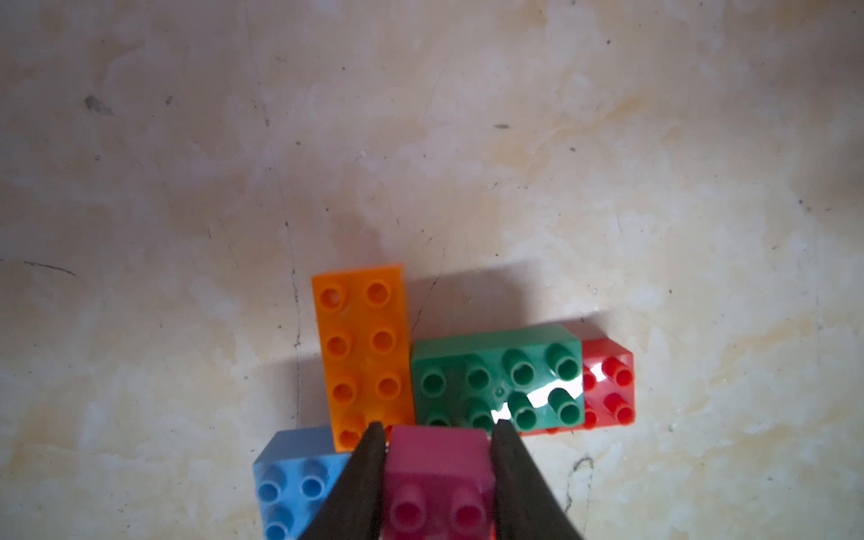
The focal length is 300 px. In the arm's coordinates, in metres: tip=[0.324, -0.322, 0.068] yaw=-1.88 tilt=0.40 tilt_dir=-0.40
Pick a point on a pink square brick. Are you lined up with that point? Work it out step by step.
Pink square brick: at (437, 472)
Where the gripper would land: (435, 438)
Offset right in the image ≈ 0.000 m
Offset up in the image ≈ 0.004 m
Image right, in the arm's axes = (cos(yaw), sin(yaw)) = (cos(-1.88), sin(-1.88)) = (-0.304, -0.953)
Image up, in the arm's axes = (-sin(yaw), cos(yaw)) = (0.953, -0.304)
Move = offset right × image right + offset up × image up = 0.000 × (-0.304, -0.953) + 0.004 × (0.953, -0.304) = (0.004, -0.001) m
Target = tip + move = (0.324, -0.322) + (0.004, -0.001) = (0.328, -0.323) m
Length of the move = √(0.004² + (-0.001)²) = 0.004 m
Lined up (within 0.02 m)? 0.004 < 0.02, so yes
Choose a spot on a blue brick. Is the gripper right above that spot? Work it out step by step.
Blue brick: at (289, 485)
Where the gripper would land: (435, 438)
Offset right in the image ≈ -0.055 m
Offset up in the image ≈ -0.029 m
Image right, in the arm's axes = (cos(yaw), sin(yaw)) = (cos(-1.88), sin(-1.88)) = (-0.304, -0.953)
Image up, in the arm's axes = (-sin(yaw), cos(yaw)) = (0.953, -0.304)
Move = offset right × image right + offset up × image up = -0.055 × (-0.304, -0.953) + (-0.029) × (0.953, -0.304) = (-0.011, 0.061) m
Target = tip + move = (0.324, -0.322) + (-0.011, 0.061) = (0.313, -0.261) m
Length of the move = √((-0.011)² + 0.061²) = 0.062 m
Lined up (within 0.02 m)? 0.062 ≥ 0.02, so no
